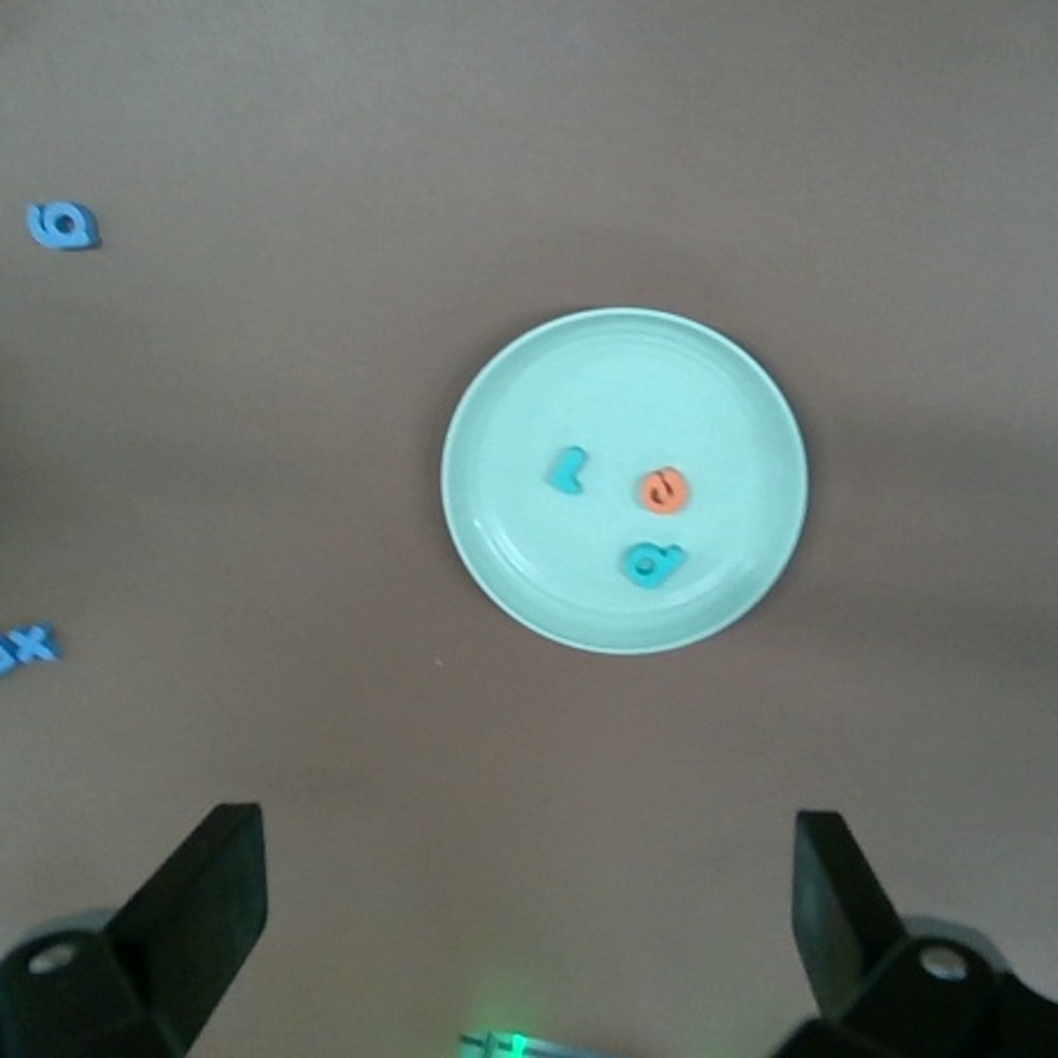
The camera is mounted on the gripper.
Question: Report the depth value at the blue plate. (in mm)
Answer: Approx. 499 millimeters

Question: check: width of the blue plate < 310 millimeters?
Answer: Yes

